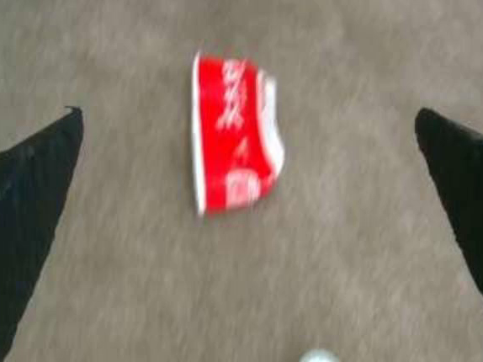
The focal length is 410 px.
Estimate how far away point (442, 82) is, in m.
0.742
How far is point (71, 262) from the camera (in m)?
0.439
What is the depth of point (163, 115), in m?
0.554
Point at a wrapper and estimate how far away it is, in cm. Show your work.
Position in the image: (235, 147)
Edge pixels: (191, 135), (278, 131)
Span in pixels = √((278 − 191)² + (135 − 131)²) = 87 px
Actual span ≈ 11.0 cm
Depth = focal length × actual span ÷ span in pixels = 410 × 11.0 ÷ 87 = 51.8 cm
